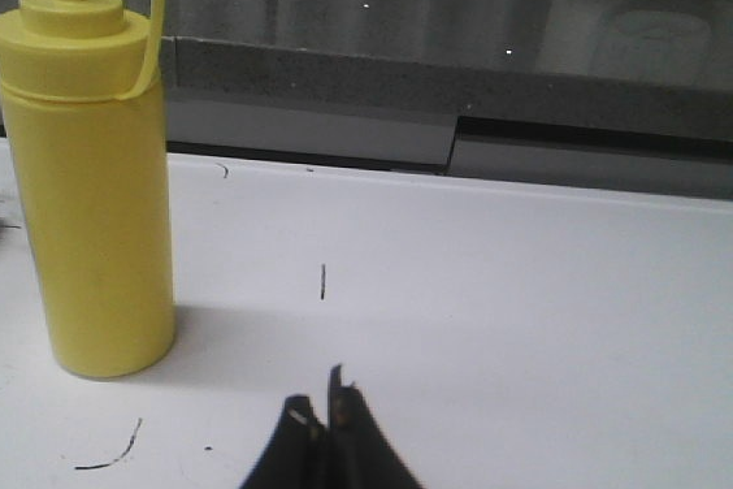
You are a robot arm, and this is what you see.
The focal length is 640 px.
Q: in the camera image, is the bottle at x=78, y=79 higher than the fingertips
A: Yes.
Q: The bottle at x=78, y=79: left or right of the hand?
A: I'd say left.
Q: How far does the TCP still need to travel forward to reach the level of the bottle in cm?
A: Around 14.2 cm to go.
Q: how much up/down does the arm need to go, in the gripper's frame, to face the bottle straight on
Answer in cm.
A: Roughly 5.3 cm up.
